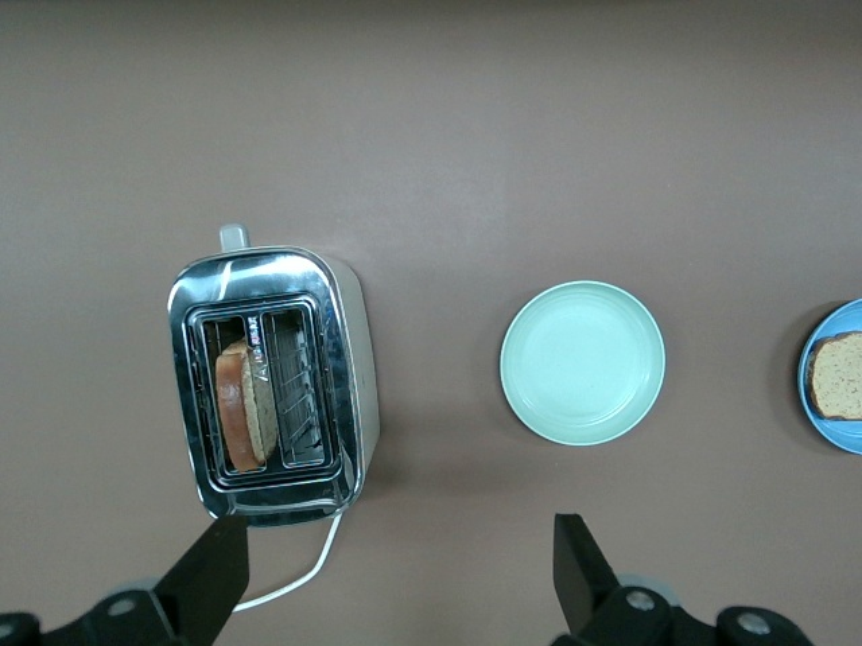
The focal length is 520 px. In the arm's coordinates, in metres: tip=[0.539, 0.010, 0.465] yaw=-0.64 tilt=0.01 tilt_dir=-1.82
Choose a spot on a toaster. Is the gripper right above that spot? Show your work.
Toaster: at (288, 302)
Where the gripper would land: (425, 340)
Error right in the image ≈ -0.112 m
Error up in the image ≈ 0.059 m
Image right, in the arm's axes = (cos(yaw), sin(yaw)) = (cos(-0.64), sin(-0.64)) = (0.802, -0.597)
Image up, in the arm's axes = (-sin(yaw), cos(yaw)) = (0.597, 0.802)
Move = error right × image right + error up × image up = -0.112 × (0.802, -0.597) + 0.059 × (0.597, 0.802) = (-0.055, 0.114) m
Goal = tip + move = (0.539, 0.010) + (-0.055, 0.114) = (0.484, 0.124) m
Distance to move = √((-0.055)² + 0.114²) = 0.127 m
Lined up (within 0.02 m)? 0.127 ≥ 0.02, so no
